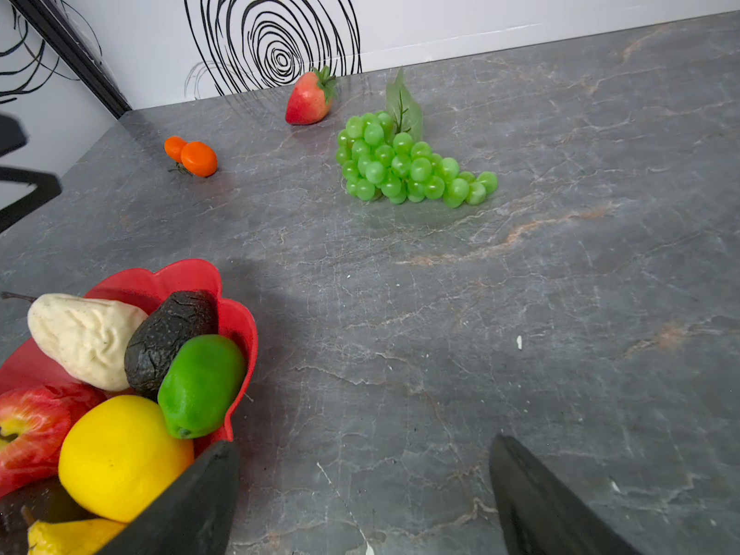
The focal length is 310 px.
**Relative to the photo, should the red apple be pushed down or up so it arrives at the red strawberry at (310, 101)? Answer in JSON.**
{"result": "up"}

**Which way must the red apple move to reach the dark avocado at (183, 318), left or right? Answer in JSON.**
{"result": "right"}

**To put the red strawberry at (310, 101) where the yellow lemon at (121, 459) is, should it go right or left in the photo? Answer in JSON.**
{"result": "left"}

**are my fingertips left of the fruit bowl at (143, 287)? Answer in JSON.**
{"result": false}

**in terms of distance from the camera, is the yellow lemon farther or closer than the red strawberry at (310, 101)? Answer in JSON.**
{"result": "closer"}

